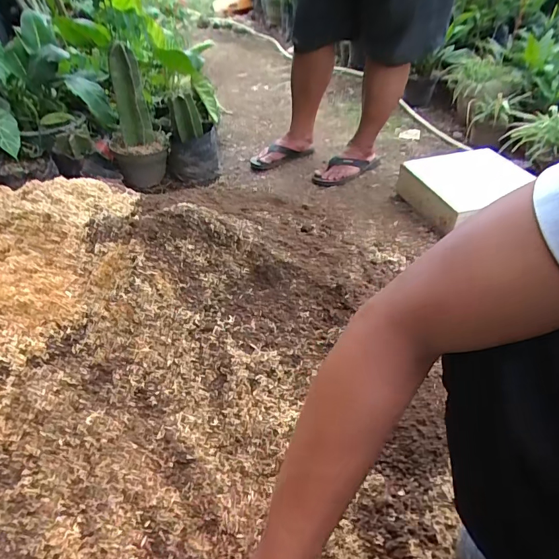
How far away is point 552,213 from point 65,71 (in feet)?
4.94

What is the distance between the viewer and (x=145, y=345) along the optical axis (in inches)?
23.77

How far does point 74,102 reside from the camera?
4.927 ft

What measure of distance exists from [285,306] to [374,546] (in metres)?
0.36

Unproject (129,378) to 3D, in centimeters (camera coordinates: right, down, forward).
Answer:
(-21.4, 14.2, 58.3)

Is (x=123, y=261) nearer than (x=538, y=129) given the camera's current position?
Yes

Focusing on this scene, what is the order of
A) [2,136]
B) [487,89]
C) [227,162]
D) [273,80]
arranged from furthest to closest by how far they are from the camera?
[273,80]
[487,89]
[227,162]
[2,136]

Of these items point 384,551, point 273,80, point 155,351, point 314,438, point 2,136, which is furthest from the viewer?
point 273,80

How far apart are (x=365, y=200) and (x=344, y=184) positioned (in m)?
0.13

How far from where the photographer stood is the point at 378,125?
1622mm

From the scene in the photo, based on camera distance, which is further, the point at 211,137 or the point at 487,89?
the point at 487,89

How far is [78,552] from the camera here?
46.6 cm

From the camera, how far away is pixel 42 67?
1.40 m

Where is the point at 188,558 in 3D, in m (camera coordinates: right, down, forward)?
(-0.110, 0.338, 0.495)

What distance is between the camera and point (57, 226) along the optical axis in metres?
0.65

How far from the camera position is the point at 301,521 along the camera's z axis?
0.33m

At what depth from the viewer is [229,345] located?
0.64m

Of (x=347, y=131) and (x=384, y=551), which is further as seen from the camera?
(x=347, y=131)

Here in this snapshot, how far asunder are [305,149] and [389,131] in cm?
41.0

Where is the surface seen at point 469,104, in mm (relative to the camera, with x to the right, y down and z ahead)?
(795, -735, 1709)

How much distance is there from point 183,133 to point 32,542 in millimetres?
1229

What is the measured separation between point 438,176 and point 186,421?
118.2 cm

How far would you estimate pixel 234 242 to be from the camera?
0.70 meters
